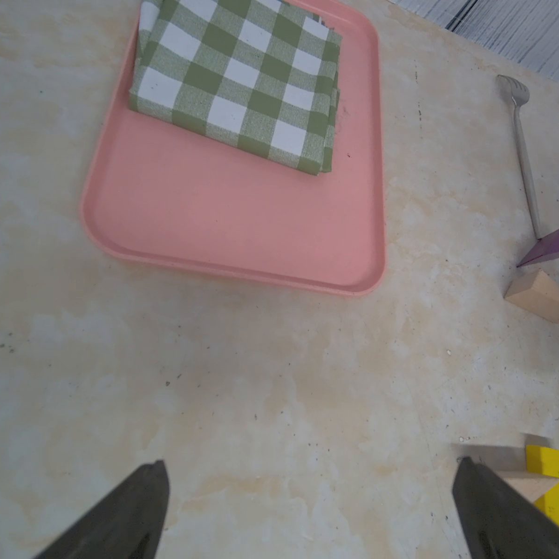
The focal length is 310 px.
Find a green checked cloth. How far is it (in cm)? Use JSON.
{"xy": [237, 63], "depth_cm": 25.9}
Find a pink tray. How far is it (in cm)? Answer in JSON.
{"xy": [185, 202], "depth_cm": 22.9}
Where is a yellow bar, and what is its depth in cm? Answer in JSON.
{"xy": [551, 462], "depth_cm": 24.3}
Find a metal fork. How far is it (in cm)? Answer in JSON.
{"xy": [514, 88], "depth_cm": 39.1}
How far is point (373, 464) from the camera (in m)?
0.22
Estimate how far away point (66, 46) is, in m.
0.24
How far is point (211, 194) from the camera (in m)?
0.24
